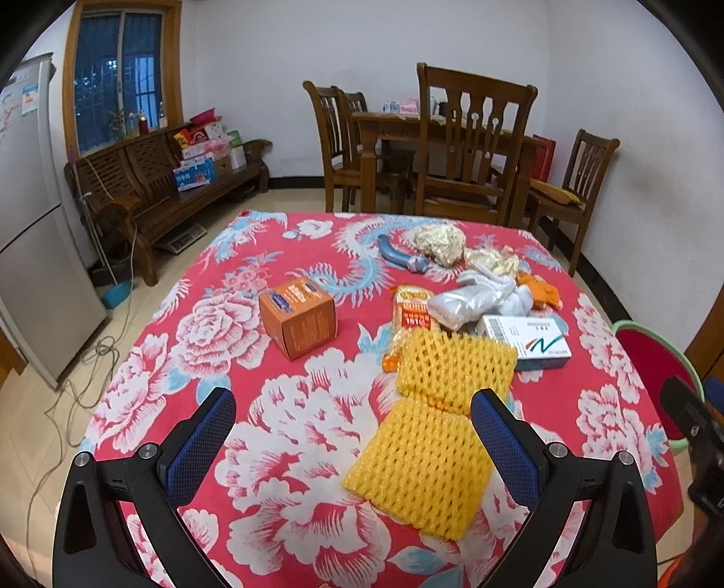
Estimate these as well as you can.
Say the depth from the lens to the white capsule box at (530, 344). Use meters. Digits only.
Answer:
0.209
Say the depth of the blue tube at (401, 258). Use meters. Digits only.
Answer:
0.338
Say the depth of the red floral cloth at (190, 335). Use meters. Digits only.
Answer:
0.246
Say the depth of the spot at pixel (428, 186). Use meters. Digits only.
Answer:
0.981
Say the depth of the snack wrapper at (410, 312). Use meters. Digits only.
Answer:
0.242
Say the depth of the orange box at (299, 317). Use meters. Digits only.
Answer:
0.207
